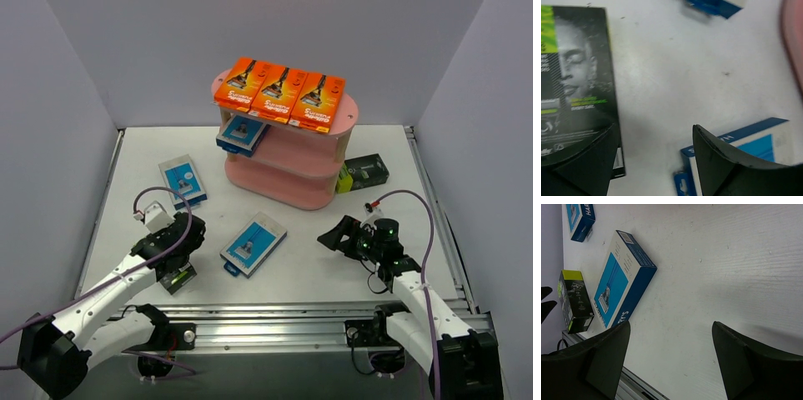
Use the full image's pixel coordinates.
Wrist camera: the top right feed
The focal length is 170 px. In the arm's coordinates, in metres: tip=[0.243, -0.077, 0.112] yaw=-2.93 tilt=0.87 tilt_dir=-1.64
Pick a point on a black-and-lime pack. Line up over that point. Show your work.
Black-and-lime pack: pixel (566, 79)
Going straight down, the gripper lands at: (638, 115)
Error right in the picture ≈ -0.078 m
Error up in the picture ≈ 0.042 m
Picture right, in the arm's axes = (cos(yaw), sin(yaw)) = (cos(-2.93), sin(-2.93)) = (-0.978, -0.210)
Picture up, in the arm's axes = (-sin(yaw), cos(yaw)) = (0.210, -0.978)
Move = error right × picture right + error up × picture up = -0.078 × (-0.978, -0.210) + 0.042 × (0.210, -0.978) = (0.085, -0.025) m
New position = tip + move = (0.243, -0.077) + (0.085, -0.025) = (0.328, -0.102) m
Length of the move = √(0.085² + (-0.025)²) = 0.089 m
Lined up to begin with (within 0.02 m)? 0.089 ≥ 0.02, so no
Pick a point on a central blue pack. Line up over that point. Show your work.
Central blue pack: pixel (756, 144)
Going straight down, the gripper lands at: (638, 115)
Error right in the picture ≈ 0.178 m
Error up in the picture ≈ -0.047 m
Picture right, in the arm's axes = (cos(yaw), sin(yaw)) = (cos(-2.93), sin(-2.93)) = (-0.978, -0.210)
Picture up, in the arm's axes = (-sin(yaw), cos(yaw)) = (0.210, -0.978)
Move = error right × picture right + error up × picture up = 0.178 × (-0.978, -0.210) + (-0.047) × (0.210, -0.978) = (-0.184, 0.009) m
New position = tip + move = (0.243, -0.077) + (-0.184, 0.009) = (0.059, -0.068) m
Length of the move = √((-0.184)² + 0.009²) = 0.184 m
Lined up to begin with (within 0.02 m)? 0.184 ≥ 0.02, so no
